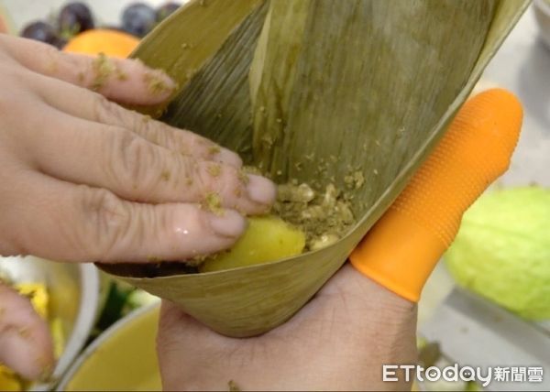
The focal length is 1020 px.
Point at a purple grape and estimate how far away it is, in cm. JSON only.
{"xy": [40, 32], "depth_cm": 67.5}
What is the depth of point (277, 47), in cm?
43.9
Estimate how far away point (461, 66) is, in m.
0.390
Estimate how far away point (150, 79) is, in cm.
41.0
